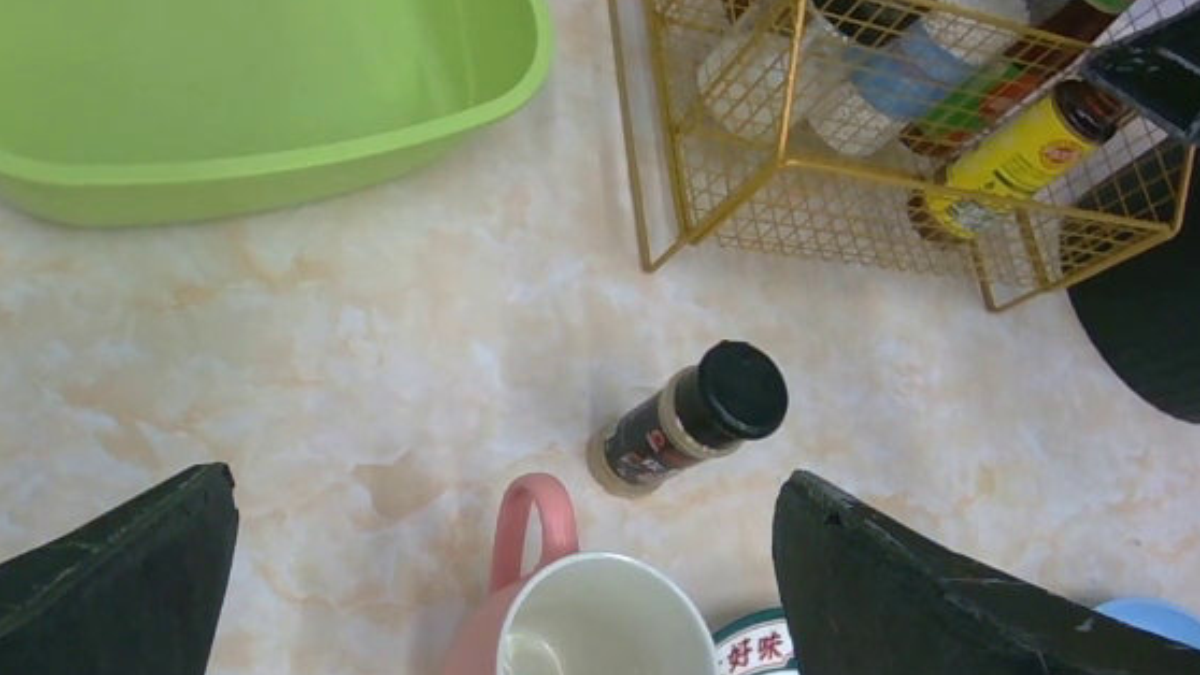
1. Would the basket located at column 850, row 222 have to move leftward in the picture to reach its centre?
yes
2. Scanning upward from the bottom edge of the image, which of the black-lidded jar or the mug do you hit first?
the mug
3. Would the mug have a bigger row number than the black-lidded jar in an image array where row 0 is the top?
yes
